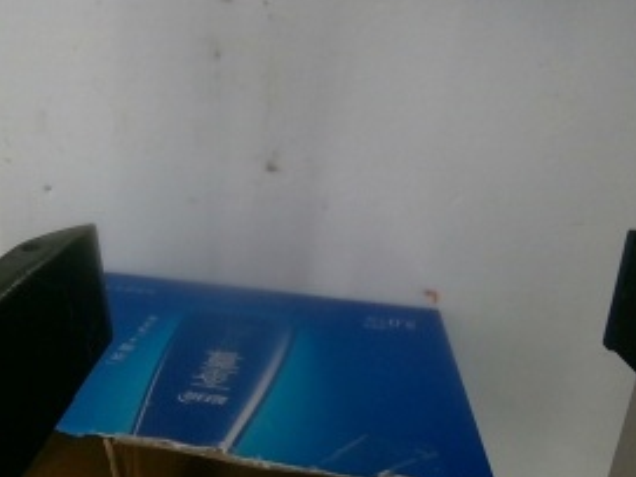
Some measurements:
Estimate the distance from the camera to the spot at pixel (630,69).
294 mm
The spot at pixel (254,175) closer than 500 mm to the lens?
yes
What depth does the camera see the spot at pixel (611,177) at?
313 mm
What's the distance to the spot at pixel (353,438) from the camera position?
215 mm
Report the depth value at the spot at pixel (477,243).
331 mm
